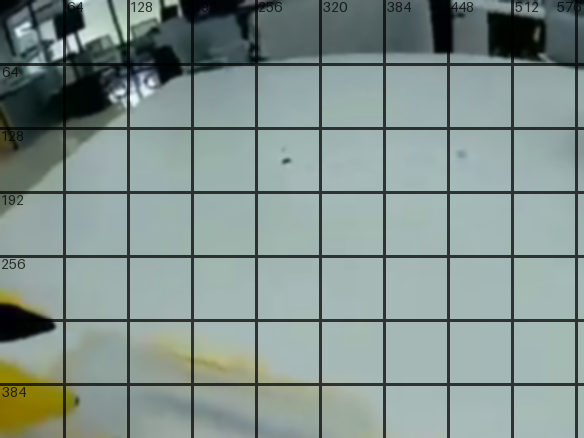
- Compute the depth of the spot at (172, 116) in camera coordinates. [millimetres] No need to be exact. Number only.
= 757
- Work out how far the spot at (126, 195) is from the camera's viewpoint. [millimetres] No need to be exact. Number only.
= 498
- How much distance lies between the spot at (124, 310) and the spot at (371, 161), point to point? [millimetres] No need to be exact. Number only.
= 312
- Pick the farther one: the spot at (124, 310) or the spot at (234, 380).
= spot at (124, 310)
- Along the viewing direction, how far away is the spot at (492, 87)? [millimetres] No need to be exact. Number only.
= 615
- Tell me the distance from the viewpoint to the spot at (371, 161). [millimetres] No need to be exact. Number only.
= 447
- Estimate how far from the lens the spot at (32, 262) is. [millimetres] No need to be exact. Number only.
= 414
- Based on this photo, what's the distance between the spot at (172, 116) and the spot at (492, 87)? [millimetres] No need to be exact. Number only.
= 627
